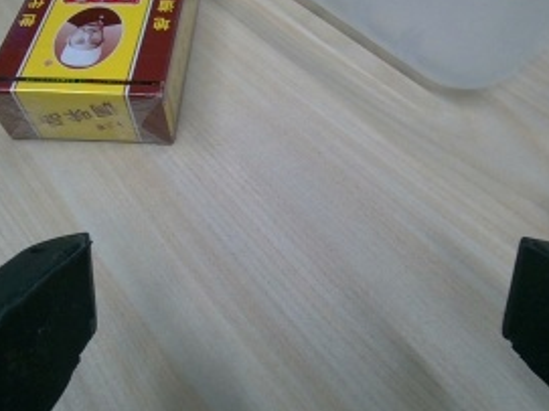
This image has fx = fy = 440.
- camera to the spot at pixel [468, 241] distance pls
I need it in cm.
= 14.0
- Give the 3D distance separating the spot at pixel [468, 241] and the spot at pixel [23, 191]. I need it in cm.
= 14.6
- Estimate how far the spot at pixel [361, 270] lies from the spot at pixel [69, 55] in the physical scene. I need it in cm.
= 11.7
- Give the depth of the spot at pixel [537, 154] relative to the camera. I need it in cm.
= 16.0
